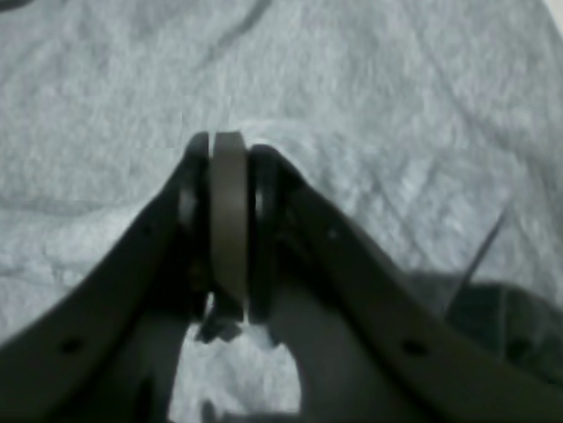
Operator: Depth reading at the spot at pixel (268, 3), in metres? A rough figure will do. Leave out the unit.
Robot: 0.24
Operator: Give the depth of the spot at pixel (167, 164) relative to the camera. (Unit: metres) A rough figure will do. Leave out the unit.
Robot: 0.23
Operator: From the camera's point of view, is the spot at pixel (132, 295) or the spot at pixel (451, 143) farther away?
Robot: spot at pixel (451, 143)
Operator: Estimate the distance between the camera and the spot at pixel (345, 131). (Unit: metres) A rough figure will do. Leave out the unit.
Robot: 0.22
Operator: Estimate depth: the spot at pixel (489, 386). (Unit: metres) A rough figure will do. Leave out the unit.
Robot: 0.06
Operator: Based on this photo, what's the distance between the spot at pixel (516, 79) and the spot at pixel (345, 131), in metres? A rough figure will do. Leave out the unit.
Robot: 0.08
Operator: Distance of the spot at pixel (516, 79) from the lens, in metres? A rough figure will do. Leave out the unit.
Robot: 0.21
